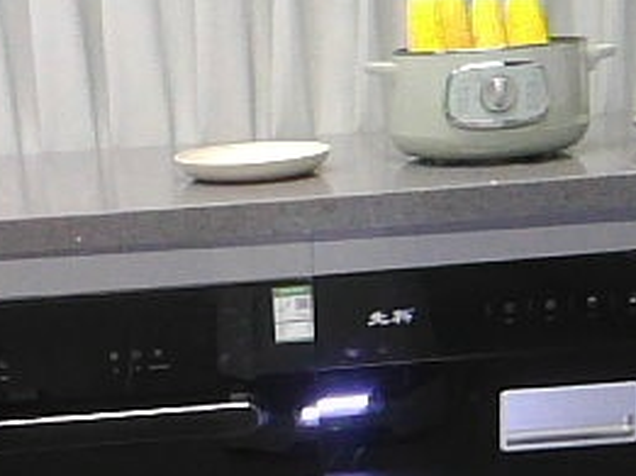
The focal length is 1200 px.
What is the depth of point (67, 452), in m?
1.383
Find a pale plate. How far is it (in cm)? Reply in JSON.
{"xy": [244, 162], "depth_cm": 141.8}
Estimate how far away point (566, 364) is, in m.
1.393
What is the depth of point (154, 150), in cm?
183.0
